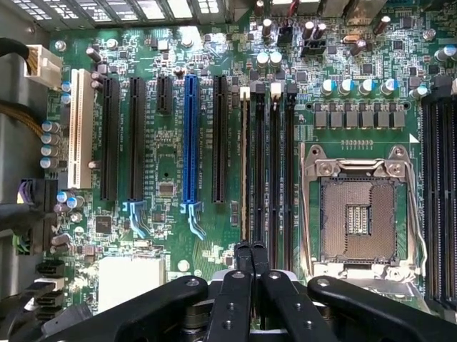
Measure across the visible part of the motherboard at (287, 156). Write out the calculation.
True span ~ 27.0 cm
Edges: (43, 157), (423, 156)
Apparent span = sqrt((423 - 43)**2 + (157 - 156)**2) = 380 px
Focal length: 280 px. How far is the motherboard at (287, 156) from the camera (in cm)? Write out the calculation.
Distance from the camera = focal length * true span / apparent span = 280 * 27.0 / 380 = 19.9 cm
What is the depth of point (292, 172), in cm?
19.5
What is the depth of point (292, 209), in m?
0.195
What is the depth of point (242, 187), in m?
0.199
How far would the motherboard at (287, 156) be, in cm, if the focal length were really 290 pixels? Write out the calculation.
Distance from the camera = focal length * true span / apparent span = 290 * 27.0 / 380 = 20.6 cm
